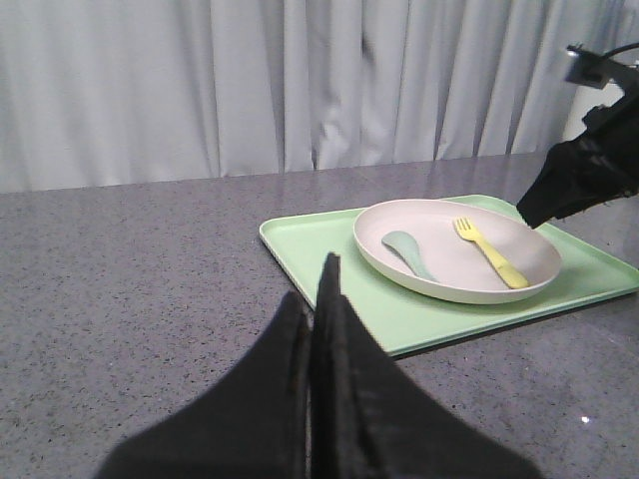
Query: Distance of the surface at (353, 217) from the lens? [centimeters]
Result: Approximately 65.6 cm.
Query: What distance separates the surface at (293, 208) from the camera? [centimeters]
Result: Its depth is about 68.3 cm.
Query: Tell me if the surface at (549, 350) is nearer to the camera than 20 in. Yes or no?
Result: yes
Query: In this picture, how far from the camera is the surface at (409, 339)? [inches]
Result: 16.7 in or so.
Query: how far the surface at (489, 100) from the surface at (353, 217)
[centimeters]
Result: Approximately 47.2 cm.
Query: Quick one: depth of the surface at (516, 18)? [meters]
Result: The surface at (516, 18) sits about 0.885 m away.
